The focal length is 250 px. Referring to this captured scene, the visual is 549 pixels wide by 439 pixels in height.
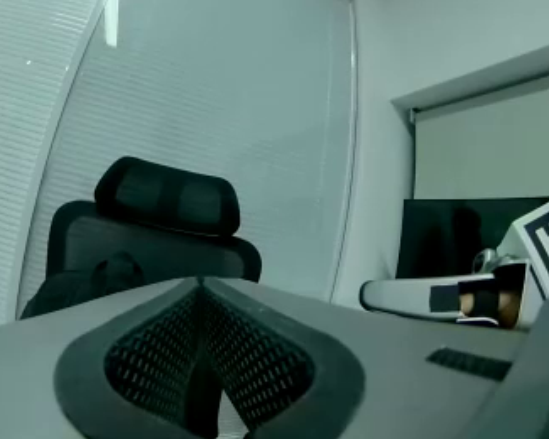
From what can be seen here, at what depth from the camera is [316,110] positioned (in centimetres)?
106.2

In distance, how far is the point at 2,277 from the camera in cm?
50.1

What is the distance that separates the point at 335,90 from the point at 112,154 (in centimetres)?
100.9

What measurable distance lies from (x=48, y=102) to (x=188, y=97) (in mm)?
466

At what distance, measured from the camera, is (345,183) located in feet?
3.879

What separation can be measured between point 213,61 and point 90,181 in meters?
0.609

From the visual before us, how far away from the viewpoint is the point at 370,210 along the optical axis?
1.276 meters

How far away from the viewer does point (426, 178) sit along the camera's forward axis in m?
1.324

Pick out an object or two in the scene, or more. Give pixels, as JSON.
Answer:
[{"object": "bag", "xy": [93, 277]}]

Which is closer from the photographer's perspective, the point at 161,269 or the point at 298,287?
the point at 161,269

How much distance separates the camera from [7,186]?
1.566 ft

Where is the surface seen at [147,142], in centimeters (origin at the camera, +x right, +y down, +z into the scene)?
(-39.1, -23.3, 70.1)

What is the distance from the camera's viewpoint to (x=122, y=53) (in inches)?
23.86

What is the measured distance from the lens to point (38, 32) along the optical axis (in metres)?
0.431

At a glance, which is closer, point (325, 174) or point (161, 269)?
point (161, 269)

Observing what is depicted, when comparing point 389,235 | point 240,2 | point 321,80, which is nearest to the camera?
point 240,2

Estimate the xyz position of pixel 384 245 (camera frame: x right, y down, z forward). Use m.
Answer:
(0.560, 0.144, 1.354)

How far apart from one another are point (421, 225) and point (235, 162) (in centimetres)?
73.7
